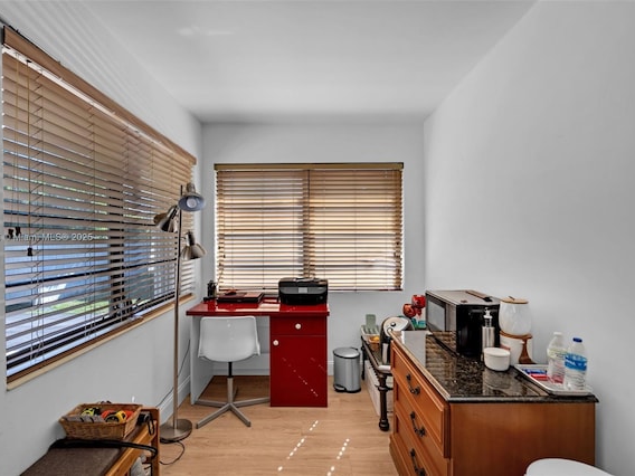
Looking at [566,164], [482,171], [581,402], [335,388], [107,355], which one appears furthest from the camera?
[335,388]

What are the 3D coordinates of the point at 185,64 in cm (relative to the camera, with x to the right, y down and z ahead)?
(-86, -112, 233)

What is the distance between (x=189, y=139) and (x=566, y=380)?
312 centimetres

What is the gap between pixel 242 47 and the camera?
2129mm

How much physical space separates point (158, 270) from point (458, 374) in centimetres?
208

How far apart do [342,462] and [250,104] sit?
8.92 ft

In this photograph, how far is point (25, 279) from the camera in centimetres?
139

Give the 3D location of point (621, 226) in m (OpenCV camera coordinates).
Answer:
(1.09, -0.04, 1.34)

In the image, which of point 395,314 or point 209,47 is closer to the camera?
point 209,47

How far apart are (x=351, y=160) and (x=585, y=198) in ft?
7.68

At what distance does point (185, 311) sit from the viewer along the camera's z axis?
3.14 metres

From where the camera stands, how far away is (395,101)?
3.02 meters

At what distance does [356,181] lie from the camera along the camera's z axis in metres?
3.66

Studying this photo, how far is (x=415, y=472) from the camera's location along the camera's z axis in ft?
5.92

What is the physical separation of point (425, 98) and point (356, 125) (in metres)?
0.79

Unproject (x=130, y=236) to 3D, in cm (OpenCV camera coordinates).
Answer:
(-115, -1, 221)

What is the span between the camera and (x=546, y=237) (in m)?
1.76

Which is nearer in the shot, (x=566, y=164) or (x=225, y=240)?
(x=566, y=164)

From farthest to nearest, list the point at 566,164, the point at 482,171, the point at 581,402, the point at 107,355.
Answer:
the point at 482,171
the point at 107,355
the point at 566,164
the point at 581,402

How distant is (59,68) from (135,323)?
4.66 ft

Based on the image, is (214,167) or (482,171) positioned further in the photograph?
(214,167)

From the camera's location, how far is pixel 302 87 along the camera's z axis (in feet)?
8.89

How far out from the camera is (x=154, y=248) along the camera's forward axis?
101 inches
